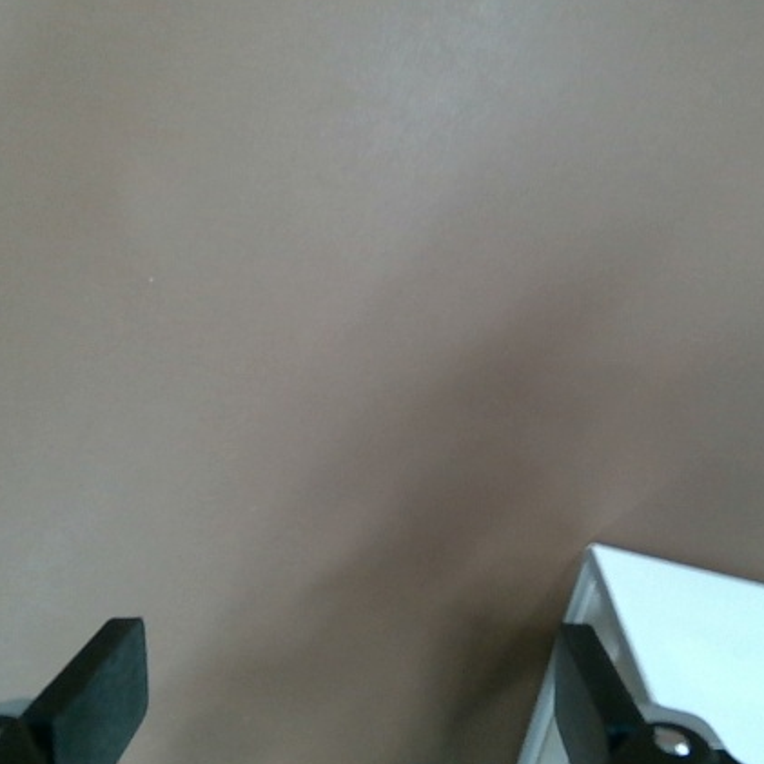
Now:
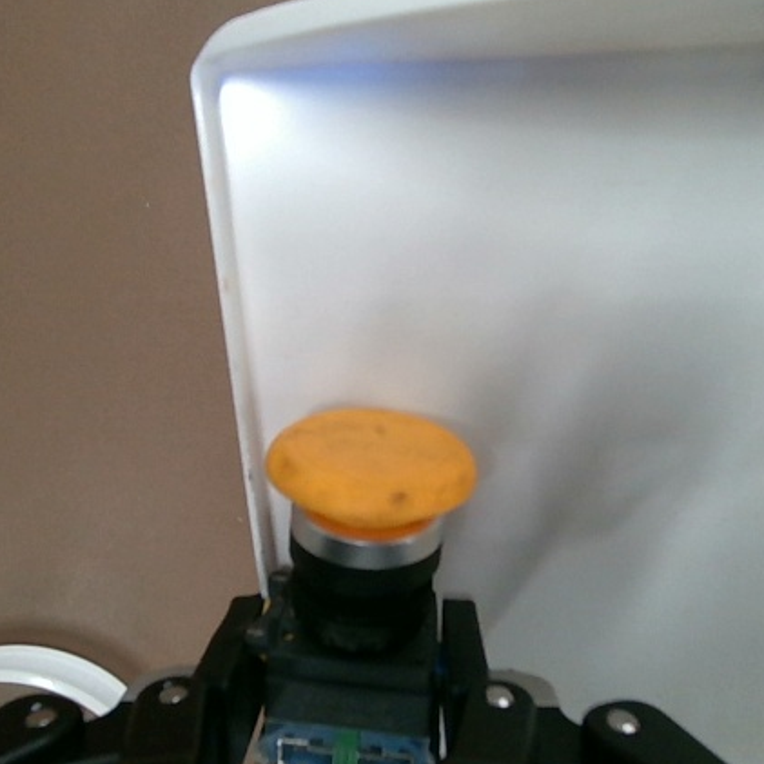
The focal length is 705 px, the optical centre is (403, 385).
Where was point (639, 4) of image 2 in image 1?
out of view
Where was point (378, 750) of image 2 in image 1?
out of view
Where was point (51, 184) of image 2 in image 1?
[193, 475]
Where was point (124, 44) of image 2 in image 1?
[276, 409]
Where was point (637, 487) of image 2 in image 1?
out of view
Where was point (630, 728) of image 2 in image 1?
on the gripper
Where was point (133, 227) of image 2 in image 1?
[241, 518]
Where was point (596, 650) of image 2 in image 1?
out of view
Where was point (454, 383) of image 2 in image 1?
out of view
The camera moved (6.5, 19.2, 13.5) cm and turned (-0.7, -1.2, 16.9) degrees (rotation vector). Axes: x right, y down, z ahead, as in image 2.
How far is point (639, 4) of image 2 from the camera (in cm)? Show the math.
Same point in image 1: out of view, so can't triangulate
Estimated depth ~ 10.6 cm
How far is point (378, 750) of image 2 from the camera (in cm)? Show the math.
Same point in image 1: out of view, so can't triangulate
Estimated depth ~ 13.6 cm
